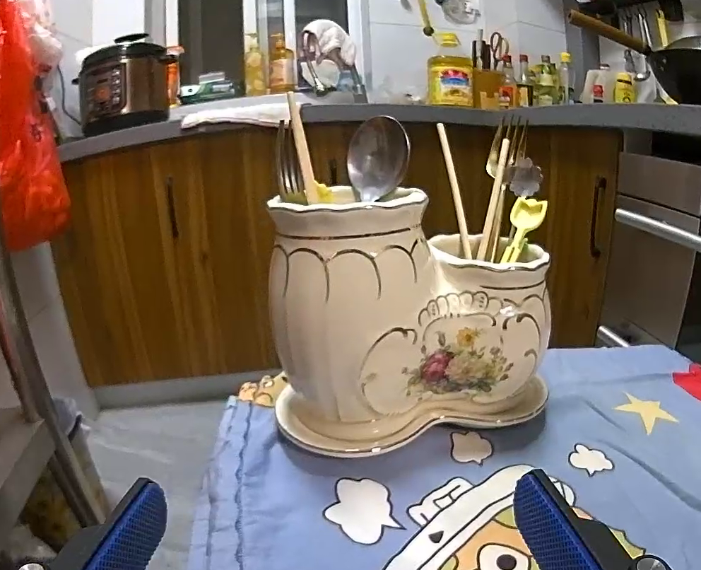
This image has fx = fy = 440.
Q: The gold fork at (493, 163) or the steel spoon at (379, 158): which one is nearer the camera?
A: It's the steel spoon.
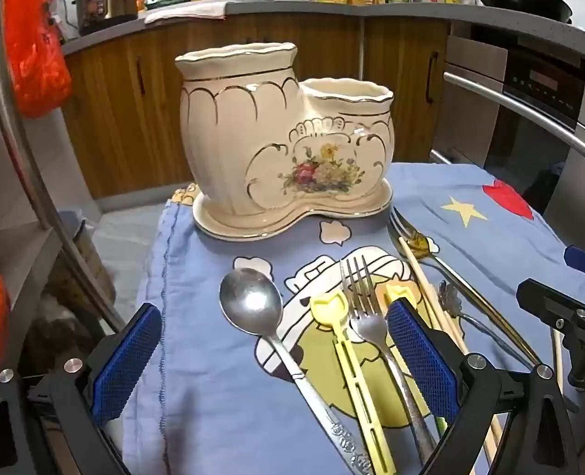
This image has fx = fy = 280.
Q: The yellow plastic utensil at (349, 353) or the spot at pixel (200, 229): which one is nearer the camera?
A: It's the yellow plastic utensil at (349, 353).
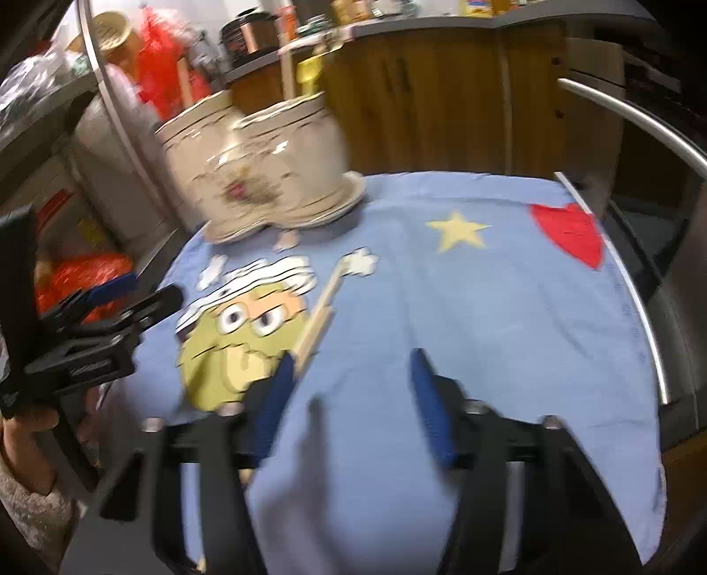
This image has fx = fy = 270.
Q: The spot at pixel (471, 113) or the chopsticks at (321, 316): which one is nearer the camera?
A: It's the chopsticks at (321, 316).
